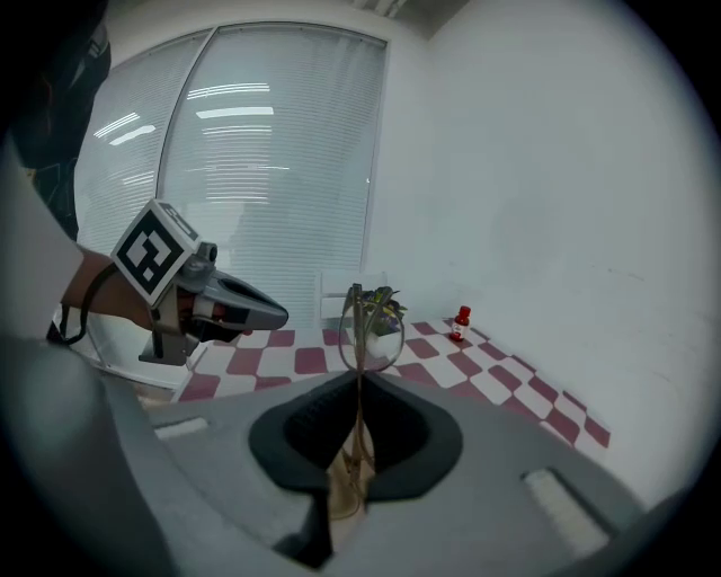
Give the 3D distance separating point column 408, row 180 and point column 435, row 267. 0.472 metres
Give the 3D distance separating point column 337, row 335 and point column 384, row 159. 0.825 metres
Give the 3D distance separating point column 247, row 256 and point column 501, row 367. 1.028 metres
